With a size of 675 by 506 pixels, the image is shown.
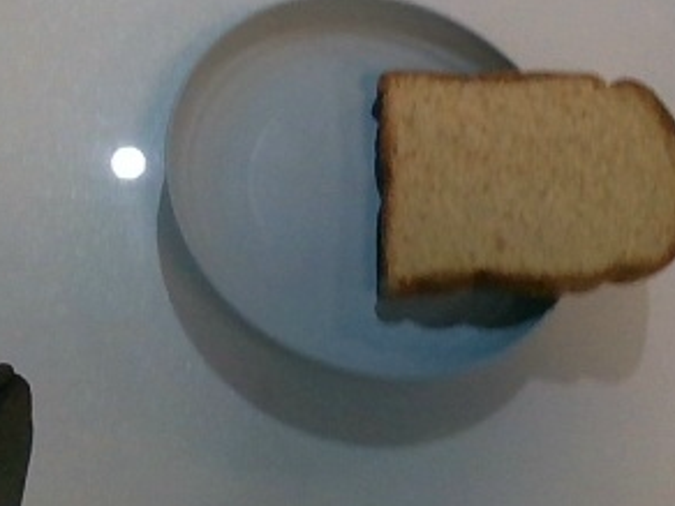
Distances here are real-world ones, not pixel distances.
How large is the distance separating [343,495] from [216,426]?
0.185 ft

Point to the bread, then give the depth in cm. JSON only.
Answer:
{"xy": [530, 181], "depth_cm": 40.9}

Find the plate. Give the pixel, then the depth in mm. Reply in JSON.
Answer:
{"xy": [264, 176], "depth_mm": 413}

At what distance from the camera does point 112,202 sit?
1.288 feet

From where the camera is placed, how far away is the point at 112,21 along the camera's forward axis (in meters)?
0.433

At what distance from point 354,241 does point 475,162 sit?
0.064m

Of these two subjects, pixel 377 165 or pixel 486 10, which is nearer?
pixel 377 165

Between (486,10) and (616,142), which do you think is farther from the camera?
(486,10)

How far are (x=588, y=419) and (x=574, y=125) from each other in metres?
0.131

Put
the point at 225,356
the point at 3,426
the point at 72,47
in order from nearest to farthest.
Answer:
the point at 3,426 < the point at 225,356 < the point at 72,47

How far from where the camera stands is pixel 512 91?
1.412ft

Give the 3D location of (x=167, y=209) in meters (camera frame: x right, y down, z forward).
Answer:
(-0.073, -0.019, 0.397)

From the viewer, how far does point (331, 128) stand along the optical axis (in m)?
0.433

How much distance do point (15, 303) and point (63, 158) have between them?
0.069 meters

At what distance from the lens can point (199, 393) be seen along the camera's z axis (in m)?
0.367

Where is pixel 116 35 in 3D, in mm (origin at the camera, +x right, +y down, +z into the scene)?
(-104, -103, 430)

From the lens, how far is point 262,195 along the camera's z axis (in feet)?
1.341

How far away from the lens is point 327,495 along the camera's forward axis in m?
0.363

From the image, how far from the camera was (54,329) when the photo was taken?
0.365 metres
